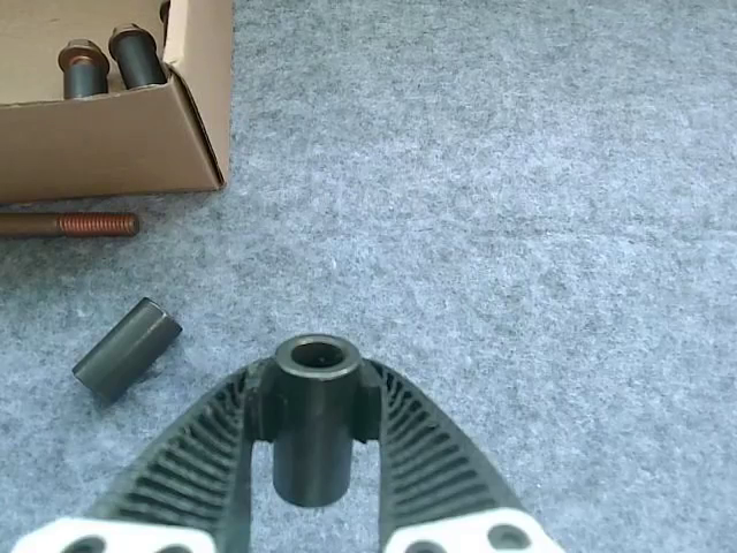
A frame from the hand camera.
The span of the loose sleeve @ 128,347 from edge to edge is 1.8 cm.
In the comparison between the black sleeve @ 310,426 and the loose sleeve @ 128,347, the closer to the camera is the black sleeve.
In the real scene, the black sleeve @ 310,426 and the loose sleeve @ 128,347 are separated by 9.8 cm, point to point.
